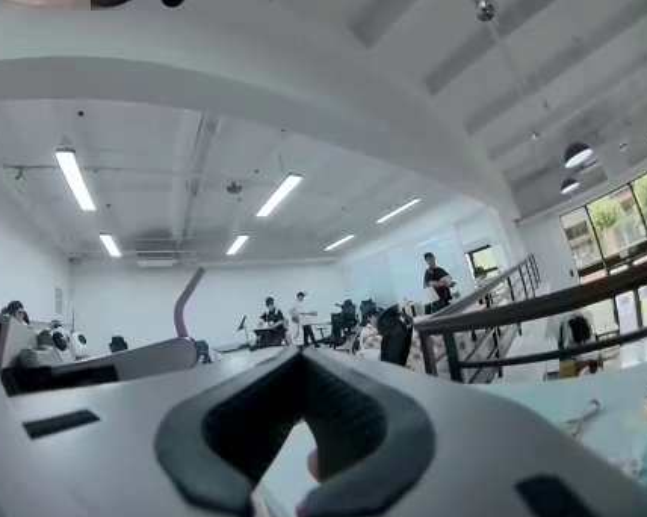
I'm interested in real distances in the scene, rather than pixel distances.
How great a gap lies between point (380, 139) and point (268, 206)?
7.797 ft

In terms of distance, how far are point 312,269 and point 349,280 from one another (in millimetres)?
1174

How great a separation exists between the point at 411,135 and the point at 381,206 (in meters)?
4.63

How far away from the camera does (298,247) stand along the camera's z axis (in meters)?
6.56

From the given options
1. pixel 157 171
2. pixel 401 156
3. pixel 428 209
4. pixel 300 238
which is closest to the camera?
pixel 401 156

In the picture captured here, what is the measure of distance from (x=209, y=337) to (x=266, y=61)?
582.3cm

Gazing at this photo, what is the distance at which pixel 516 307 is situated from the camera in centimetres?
79.4

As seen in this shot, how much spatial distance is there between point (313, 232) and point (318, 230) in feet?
0.48

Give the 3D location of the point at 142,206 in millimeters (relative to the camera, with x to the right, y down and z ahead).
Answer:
(-3327, -912, 3433)

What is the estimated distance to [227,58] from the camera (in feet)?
2.44

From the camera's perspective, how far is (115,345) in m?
3.78

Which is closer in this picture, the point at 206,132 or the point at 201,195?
the point at 206,132

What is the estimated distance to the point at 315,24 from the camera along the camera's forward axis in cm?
145.2

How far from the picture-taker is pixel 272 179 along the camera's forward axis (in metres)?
4.06

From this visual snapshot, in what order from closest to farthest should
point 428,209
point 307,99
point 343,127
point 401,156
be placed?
point 307,99 < point 343,127 < point 401,156 < point 428,209

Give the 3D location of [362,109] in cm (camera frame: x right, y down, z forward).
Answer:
(25.7, -94.2, 127.3)

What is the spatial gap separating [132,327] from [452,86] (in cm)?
796.2

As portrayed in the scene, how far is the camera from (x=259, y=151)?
10.655 feet

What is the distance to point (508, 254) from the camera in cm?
428.7

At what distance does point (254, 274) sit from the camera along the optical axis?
240.66 inches

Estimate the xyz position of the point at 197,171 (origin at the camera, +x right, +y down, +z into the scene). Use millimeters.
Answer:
(-1843, -1254, 2906)

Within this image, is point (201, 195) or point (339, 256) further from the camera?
point (339, 256)

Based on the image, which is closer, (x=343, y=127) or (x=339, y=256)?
(x=343, y=127)
